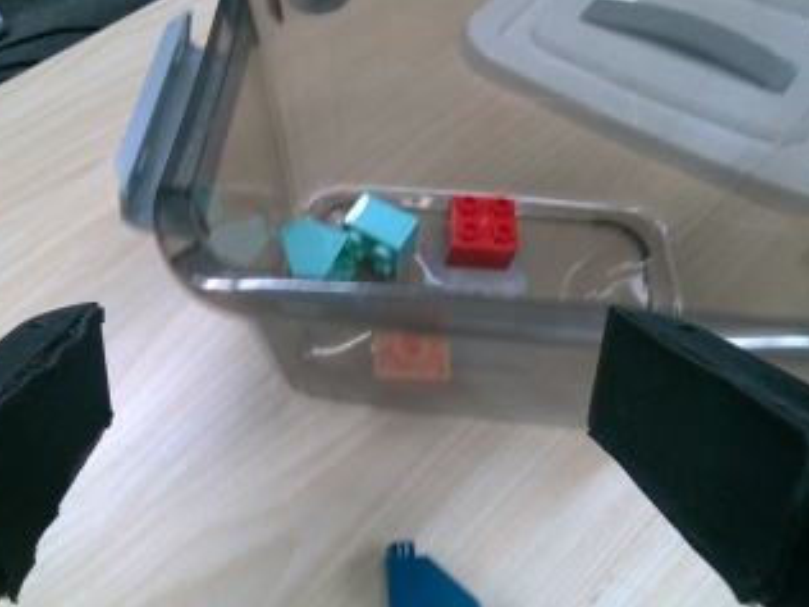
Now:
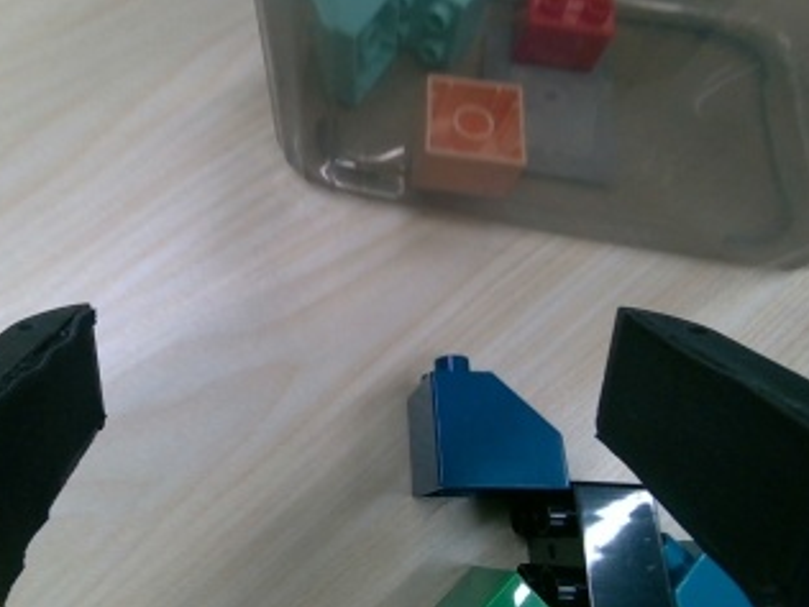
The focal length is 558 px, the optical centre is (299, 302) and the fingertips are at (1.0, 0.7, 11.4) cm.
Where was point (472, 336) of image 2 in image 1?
[426, 506]
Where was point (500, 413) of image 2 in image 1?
[434, 590]
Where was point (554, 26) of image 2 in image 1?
[471, 248]
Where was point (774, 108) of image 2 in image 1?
[655, 282]
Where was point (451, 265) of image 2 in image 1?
[409, 445]
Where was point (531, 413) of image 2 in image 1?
[456, 589]
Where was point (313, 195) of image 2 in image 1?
[300, 396]
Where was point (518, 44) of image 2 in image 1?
[449, 254]
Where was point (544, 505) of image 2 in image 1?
out of view
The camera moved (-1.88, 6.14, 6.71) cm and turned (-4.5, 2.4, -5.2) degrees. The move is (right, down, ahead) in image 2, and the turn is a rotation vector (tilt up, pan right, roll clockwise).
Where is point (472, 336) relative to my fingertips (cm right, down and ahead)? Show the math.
Same point in image 1: (426, 506)
Lens distortion: small
With the camera's turn undone = (426, 506) rotated by (4.5, -2.4, 5.2) degrees = (382, 465)
Shift in y = 465 - 336 = 129 px
Pixels from centre = 465 - 302 = 163 px
Depth = (focal length * move down - pixels from centre * move ahead) / shift = (558 * 6.14 - 163 * 6.71) / 129 = (3426.12 - 1093.73) / 129 = 2332.39 / 129 = 18.1 cm
Right of the camera = (x - centre x) * depth / focal length = (472 - 299) * 18.1 / 558 = 5.6 cm
Down from the camera = (y - centre y) * depth / focal length = (336 - 302) * 18.1 / 558 = 1.1 cm
From the fingertips = (right, down, depth) - fingertips = (5.6, 1.1, 18.1) - (1.0, 0.7, 11.4) = (4.6, 0.4, 6.7) cm
Between the fingers? no
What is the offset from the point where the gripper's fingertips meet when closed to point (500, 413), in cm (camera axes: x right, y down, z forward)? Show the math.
Same point in image 1: (434, 590)
Lens distortion: small
With the camera's turn undone = (434, 590) rotated by (4.5, -2.4, 5.2) degrees = (382, 544)
Shift in y = 544 - 413 = 131 px
Pixels from centre = 544 - 302 = 242 px
Depth = (focal length * move down - pixels from centre * move ahead) / shift = (558 * 6.14 - 242 * 6.71) / 131 = (3426.12 - 1623.82) / 131 = 1802.3 / 131 = 13.8 cm
Right of the camera = (x - centre x) * depth / focal length = (500 - 299) * 13.8 / 558 = 5.0 cm
Down from the camera = (y - centre y) * depth / focal length = (413 - 302) * 13.8 / 558 = 2.7 cm
From the fingertips = (right, down, depth) - fingertips = (5.0, 2.7, 13.8) - (1.0, 0.7, 11.4) = (4.0, 2.0, 2.4) cm
Between the fingers? no
